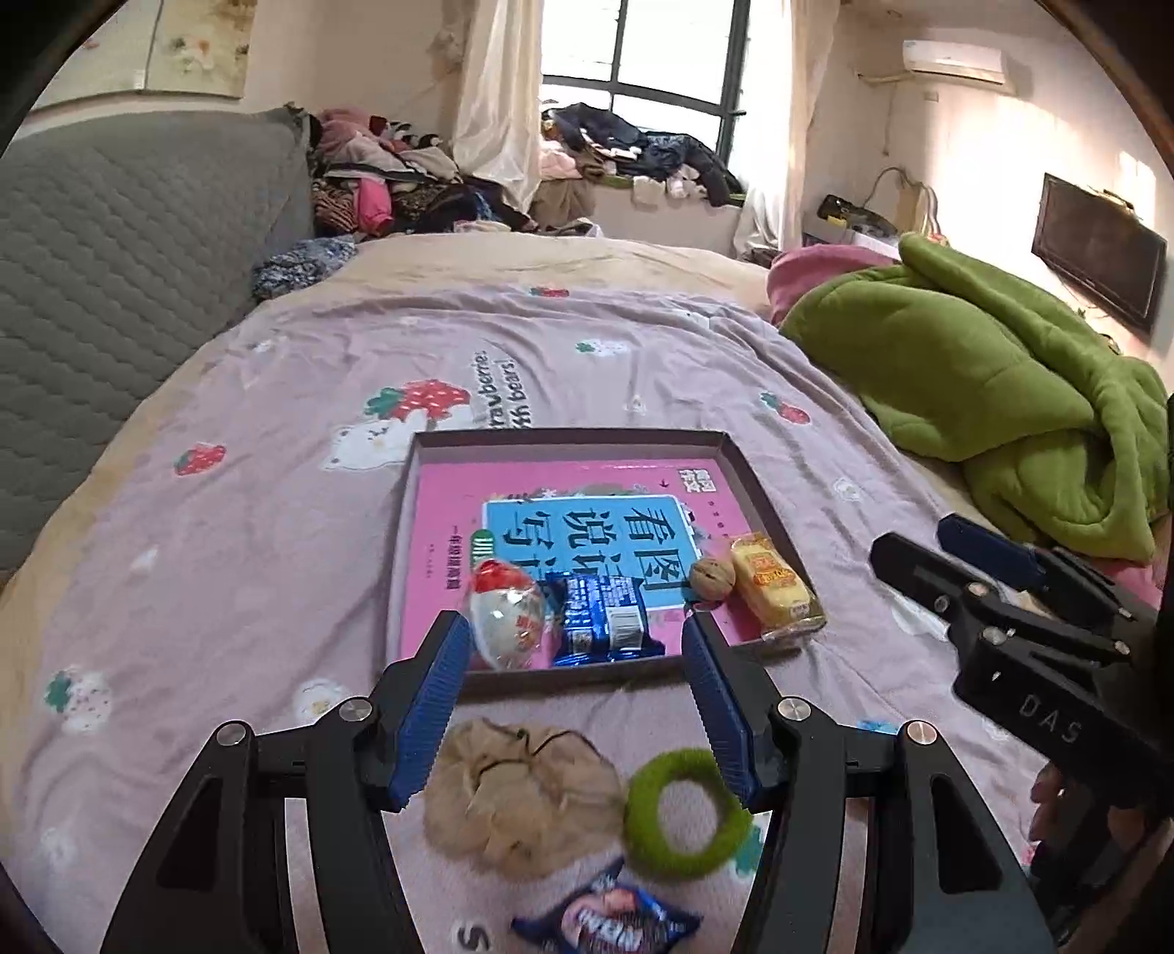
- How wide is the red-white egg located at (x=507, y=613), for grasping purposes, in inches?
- 1.9 in
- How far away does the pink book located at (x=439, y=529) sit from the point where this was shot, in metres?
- 0.347 m
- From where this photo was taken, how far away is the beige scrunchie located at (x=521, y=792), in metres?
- 0.179 m
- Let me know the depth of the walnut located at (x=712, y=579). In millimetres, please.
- 312 mm
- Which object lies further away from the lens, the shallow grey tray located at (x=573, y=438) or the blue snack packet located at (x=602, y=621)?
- the shallow grey tray
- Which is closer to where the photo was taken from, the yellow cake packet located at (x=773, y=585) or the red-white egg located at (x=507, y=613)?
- the red-white egg
